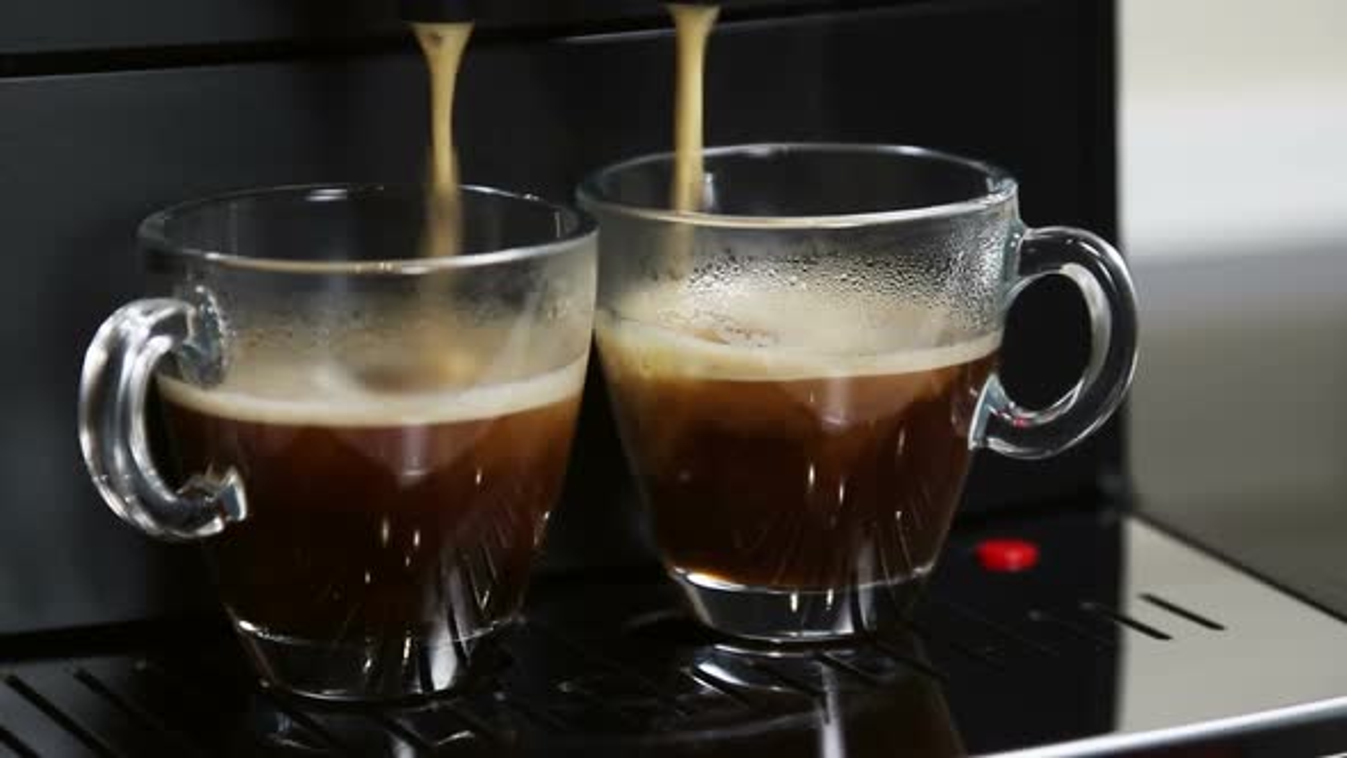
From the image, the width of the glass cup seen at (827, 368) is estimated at 8.3 cm.
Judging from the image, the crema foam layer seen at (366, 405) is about 6.8 cm long.
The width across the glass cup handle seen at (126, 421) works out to 2.4 cm.
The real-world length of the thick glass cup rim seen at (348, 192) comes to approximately 7.8 cm.
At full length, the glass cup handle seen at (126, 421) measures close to 4.0 cm.
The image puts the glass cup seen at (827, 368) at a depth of 62.5 cm.
